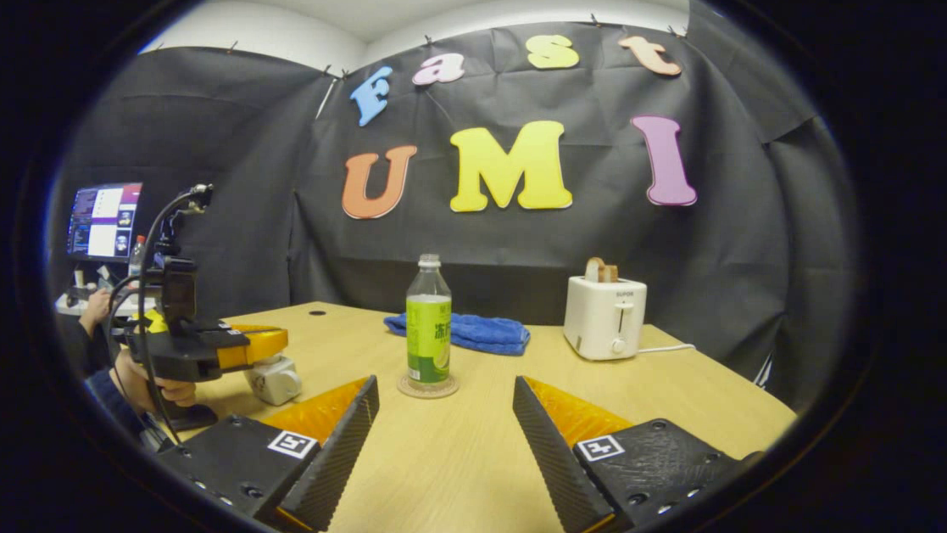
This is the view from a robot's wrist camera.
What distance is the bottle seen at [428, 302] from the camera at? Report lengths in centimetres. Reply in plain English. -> The range from the camera to the bottle seen at [428, 302] is 33.6 cm.
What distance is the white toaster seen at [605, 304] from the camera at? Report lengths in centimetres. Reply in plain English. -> The range from the camera to the white toaster seen at [605, 304] is 41.2 cm.
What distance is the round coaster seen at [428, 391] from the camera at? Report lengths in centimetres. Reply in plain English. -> The range from the camera to the round coaster seen at [428, 391] is 34.0 cm.
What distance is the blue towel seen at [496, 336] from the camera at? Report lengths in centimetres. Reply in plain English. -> The range from the camera to the blue towel seen at [496, 336] is 53.6 cm.
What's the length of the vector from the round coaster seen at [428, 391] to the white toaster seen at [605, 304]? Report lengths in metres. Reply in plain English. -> The straight-line distance between the round coaster seen at [428, 391] and the white toaster seen at [605, 304] is 0.330 m.
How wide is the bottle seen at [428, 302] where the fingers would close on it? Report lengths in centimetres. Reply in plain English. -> To fit around the bottle seen at [428, 302], the fingers should spread 5.7 cm.
